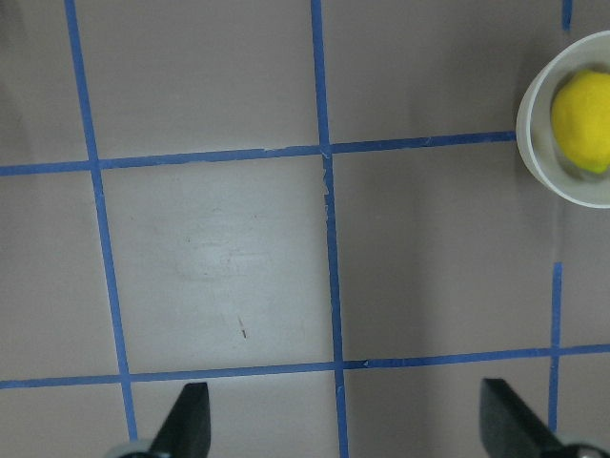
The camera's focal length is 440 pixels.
What's the lateral misalignment of the lemon at pixel (581,128) relative to the jaws? No need to be exact. 23 cm to the right
What is the up/down distance the TCP must travel in the tool frame to align with the lemon at pixel (581,128)? No need to be exact. 12 cm up
What's the camera depth reading for the lemon at pixel (581,128)? No need to be exact. roughly 40 cm
